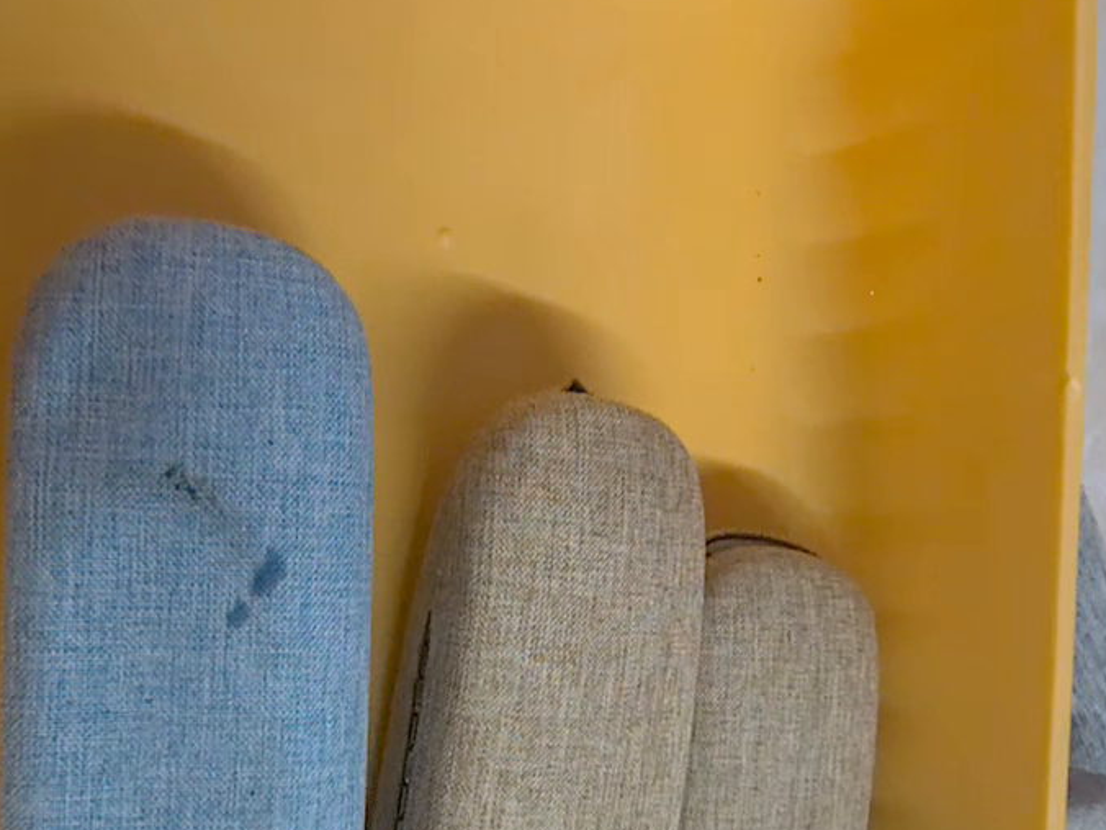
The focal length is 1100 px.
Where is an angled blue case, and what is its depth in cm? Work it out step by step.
Pixel: (192, 357)
Endpoints: (2, 725), (365, 733)
Apparent span = sqrt((365 - 2)^2 + (733 - 725)^2) = 363 px
Actual span: about 5.6 cm
Distance = focal length * actual span / apparent span = 1100 * 5.6 / 363 = 17.0 cm
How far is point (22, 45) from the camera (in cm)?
19.0
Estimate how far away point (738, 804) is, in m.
0.234
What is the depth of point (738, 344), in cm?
27.1
